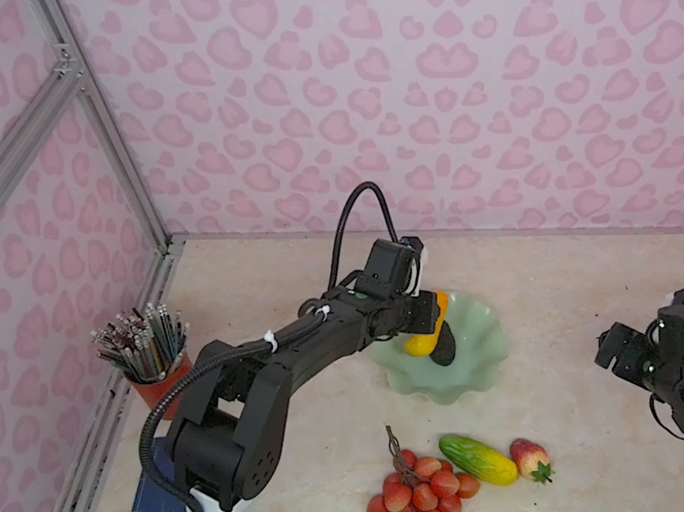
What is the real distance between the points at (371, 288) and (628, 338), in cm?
35.6
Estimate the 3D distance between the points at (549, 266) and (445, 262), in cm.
20.9
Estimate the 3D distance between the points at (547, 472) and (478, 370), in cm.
20.3
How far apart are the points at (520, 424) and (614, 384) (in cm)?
18.8
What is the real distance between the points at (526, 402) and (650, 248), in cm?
46.1
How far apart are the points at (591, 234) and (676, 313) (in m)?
0.587
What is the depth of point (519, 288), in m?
1.150
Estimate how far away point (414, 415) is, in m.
0.969
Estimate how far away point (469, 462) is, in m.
0.881
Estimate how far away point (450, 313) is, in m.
1.054
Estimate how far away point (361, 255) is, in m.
0.788
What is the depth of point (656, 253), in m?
1.215
